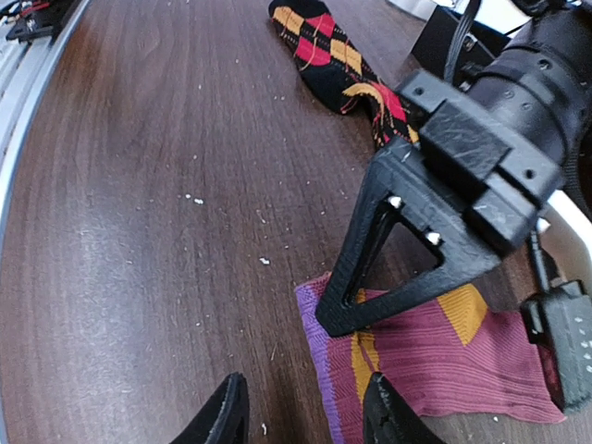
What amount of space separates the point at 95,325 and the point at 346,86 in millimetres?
241

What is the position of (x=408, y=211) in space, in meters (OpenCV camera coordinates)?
(0.040, -0.003, 0.113)

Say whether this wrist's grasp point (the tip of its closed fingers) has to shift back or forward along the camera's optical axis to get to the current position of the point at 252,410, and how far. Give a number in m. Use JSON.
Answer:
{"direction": "forward", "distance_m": 0.034}

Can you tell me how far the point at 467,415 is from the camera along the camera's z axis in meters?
0.15

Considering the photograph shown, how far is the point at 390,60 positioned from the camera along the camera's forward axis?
0.31 metres

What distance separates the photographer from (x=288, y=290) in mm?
159

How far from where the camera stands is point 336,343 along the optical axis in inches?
5.38

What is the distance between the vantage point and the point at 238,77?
0.757ft

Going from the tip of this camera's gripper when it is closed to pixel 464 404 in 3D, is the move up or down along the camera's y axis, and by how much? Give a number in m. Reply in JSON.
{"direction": "down", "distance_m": 0.053}

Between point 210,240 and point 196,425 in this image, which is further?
point 210,240

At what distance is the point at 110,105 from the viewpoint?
0.612 ft

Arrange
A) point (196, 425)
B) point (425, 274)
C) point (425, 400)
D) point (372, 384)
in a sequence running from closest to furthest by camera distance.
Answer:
1. point (196, 425)
2. point (372, 384)
3. point (425, 274)
4. point (425, 400)

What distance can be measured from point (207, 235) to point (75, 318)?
3.30 inches

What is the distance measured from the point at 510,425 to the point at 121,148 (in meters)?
0.31

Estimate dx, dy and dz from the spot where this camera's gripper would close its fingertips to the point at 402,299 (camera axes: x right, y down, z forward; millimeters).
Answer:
(38, -24, 23)

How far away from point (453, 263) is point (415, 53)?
1.089ft

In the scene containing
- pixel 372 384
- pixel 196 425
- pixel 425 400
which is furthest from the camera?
pixel 425 400

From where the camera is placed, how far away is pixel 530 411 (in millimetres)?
151

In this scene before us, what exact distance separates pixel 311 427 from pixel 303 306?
62mm

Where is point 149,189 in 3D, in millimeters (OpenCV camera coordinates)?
(-87, -18, 166)

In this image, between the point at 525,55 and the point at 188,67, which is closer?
the point at 525,55

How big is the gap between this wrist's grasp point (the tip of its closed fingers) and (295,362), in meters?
0.05

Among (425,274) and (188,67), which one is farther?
(188,67)

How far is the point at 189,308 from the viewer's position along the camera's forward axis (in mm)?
142

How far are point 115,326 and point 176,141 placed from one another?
0.383 feet

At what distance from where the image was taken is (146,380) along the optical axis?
119 mm

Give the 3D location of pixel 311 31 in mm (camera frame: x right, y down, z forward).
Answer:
(11, -197, 288)
